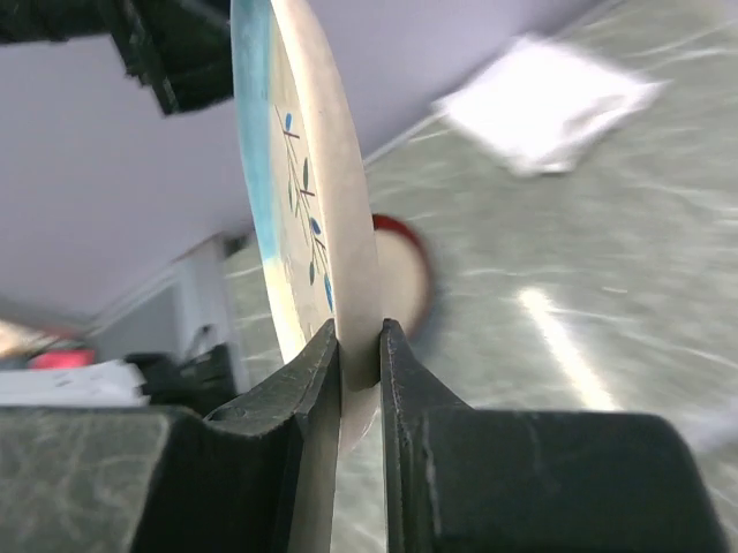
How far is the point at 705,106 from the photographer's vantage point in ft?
1.565

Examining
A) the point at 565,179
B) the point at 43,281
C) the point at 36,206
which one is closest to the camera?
the point at 565,179

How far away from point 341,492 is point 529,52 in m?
0.591

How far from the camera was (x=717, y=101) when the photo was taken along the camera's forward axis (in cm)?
47.3

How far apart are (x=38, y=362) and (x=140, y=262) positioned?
248 mm

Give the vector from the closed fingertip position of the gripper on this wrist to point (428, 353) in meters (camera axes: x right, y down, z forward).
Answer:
(0.061, 0.069, 0.352)

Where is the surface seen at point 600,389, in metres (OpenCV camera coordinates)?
(0.205, 0.107, 0.415)

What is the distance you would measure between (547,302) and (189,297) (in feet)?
1.703

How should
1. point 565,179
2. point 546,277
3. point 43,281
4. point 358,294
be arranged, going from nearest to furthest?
point 358,294 < point 546,277 < point 565,179 < point 43,281

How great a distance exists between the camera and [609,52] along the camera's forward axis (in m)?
0.555

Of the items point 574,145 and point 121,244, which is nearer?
point 574,145

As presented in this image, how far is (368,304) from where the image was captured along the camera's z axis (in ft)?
0.404

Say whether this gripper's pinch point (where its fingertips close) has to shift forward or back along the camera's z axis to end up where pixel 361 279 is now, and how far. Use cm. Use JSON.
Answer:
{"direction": "back", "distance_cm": 2.8}

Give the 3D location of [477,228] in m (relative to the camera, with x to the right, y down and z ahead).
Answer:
(0.118, -0.054, 0.536)

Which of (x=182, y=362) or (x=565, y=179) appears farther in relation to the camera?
(x=182, y=362)

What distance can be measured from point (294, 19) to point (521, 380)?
1.320 ft

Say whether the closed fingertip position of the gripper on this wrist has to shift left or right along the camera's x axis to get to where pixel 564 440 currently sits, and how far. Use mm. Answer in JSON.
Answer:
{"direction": "right", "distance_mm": 19}

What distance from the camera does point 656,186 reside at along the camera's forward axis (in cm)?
46.6

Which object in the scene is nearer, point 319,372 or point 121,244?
point 319,372

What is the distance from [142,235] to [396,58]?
0.449 m

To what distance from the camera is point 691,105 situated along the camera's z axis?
48.4 centimetres

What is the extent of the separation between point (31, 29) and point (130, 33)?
2.49 inches

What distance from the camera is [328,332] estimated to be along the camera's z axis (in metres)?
0.128

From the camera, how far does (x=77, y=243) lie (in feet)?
2.128

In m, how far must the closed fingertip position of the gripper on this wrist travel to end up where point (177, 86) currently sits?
0.207

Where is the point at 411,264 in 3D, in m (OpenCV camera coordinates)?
(0.037, -0.011, 0.510)

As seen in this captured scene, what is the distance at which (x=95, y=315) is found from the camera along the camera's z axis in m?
0.773
